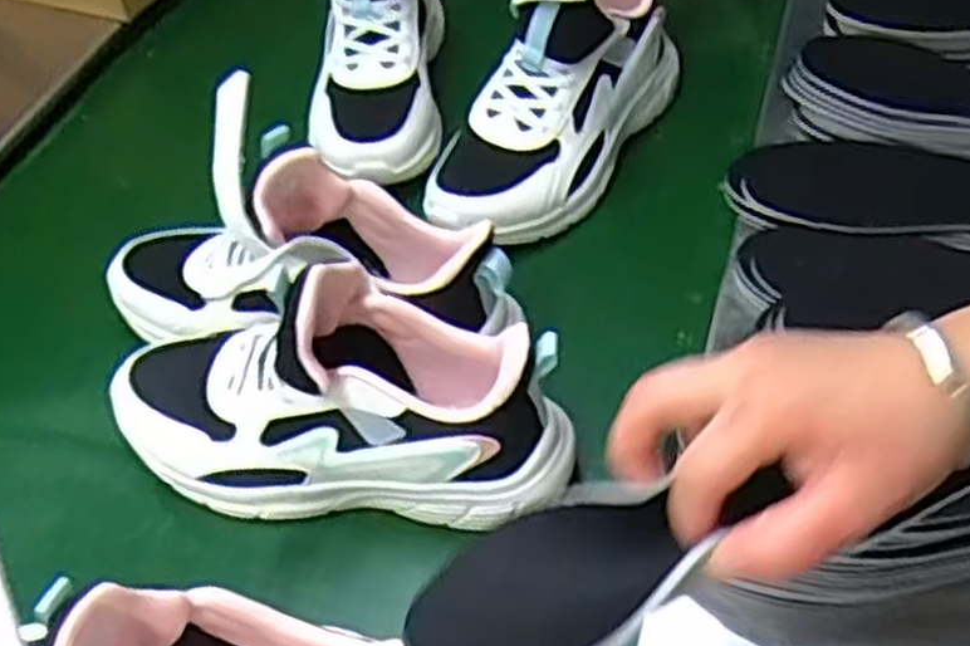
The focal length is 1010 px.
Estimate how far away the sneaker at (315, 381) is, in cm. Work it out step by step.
Edges: (110, 399), (573, 425)
Real span across the line of sight: about 26.0 cm
Span in pixels = sqrt((573 - 110)^2 + (425 - 399)^2) = 464 px
Distance from the camera = focal length * real span / span in pixels = 1010 * 26.0 / 464 = 56.6 cm
